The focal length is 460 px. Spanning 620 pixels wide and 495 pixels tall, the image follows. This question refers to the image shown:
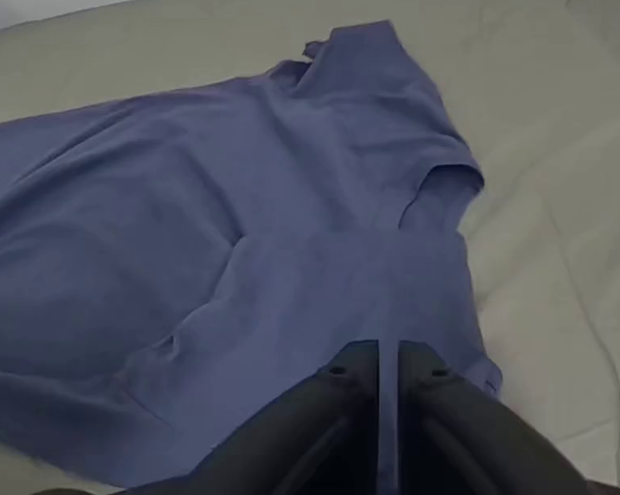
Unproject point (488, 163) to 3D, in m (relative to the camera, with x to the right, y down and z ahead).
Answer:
(0.154, -0.070, 0.368)

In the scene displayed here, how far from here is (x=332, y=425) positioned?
0.274 feet

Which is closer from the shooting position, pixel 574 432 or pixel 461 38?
pixel 574 432

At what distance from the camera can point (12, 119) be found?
1.994 feet

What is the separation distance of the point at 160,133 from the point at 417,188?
0.283 meters

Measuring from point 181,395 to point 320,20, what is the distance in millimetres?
587

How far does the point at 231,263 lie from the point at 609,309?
26.4 centimetres

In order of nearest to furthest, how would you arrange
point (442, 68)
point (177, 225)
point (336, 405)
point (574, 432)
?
point (336, 405), point (574, 432), point (177, 225), point (442, 68)

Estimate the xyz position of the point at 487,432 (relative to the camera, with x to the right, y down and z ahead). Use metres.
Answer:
(0.029, 0.033, 0.072)

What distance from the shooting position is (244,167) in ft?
1.352

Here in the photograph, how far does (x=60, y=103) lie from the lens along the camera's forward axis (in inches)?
23.77

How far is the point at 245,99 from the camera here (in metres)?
0.497

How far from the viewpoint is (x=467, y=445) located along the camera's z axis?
0.071 m

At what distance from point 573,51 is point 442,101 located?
0.205 m

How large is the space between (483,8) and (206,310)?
1.940ft

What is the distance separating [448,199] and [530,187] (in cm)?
7.1

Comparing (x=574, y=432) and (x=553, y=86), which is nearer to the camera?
(x=574, y=432)

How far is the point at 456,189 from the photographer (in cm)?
35.4

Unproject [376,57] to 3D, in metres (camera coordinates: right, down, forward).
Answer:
(0.072, -0.215, 0.483)

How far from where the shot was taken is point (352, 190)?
36.4 centimetres

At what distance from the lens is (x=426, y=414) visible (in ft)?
0.270

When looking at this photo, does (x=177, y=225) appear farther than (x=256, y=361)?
Yes

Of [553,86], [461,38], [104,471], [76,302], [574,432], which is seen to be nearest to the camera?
[574,432]
